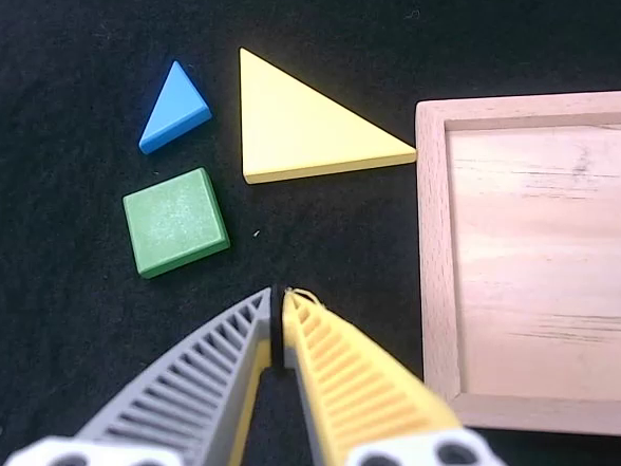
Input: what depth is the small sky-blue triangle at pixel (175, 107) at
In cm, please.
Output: 20.6 centimetres from the camera.
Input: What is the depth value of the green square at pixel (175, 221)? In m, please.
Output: Its depth is about 0.184 metres.
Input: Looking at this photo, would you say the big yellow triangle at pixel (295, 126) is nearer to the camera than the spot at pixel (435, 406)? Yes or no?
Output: No.
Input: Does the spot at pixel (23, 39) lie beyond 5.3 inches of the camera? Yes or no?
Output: Yes.
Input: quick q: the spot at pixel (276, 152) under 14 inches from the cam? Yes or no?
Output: Yes.
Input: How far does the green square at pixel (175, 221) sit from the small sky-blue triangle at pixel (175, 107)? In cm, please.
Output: Somewhere around 5.5 centimetres.
